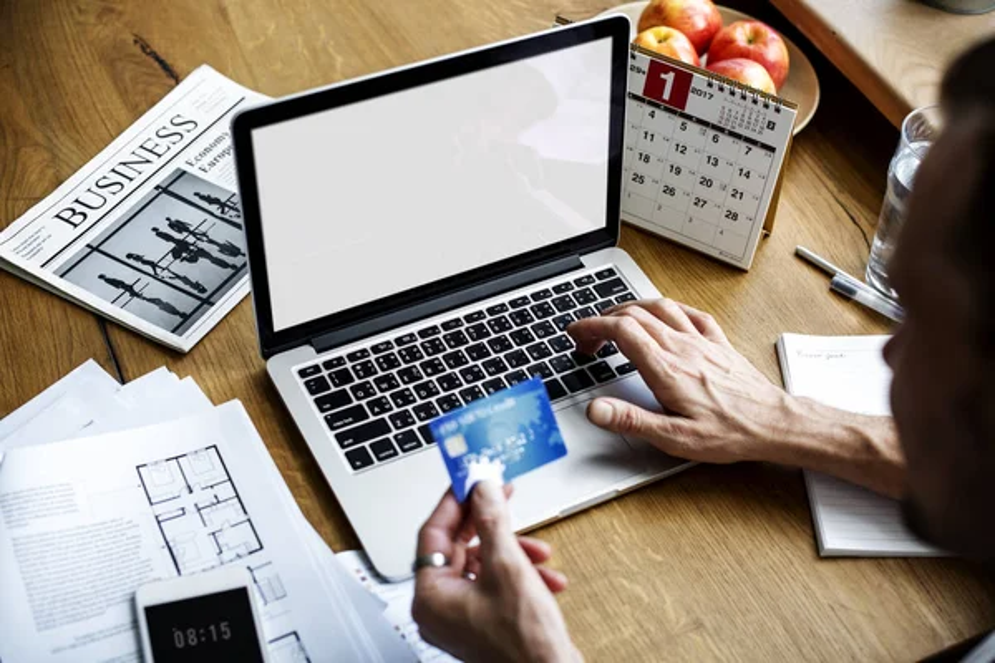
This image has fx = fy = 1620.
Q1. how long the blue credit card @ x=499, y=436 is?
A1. 8 cm

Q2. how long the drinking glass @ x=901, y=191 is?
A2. 15 cm

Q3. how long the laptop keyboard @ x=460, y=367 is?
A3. 25 cm

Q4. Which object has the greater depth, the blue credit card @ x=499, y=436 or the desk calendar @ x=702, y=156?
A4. The desk calendar

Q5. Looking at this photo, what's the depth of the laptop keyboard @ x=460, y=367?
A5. 124 cm

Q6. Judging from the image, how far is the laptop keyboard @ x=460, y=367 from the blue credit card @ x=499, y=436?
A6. 14 cm

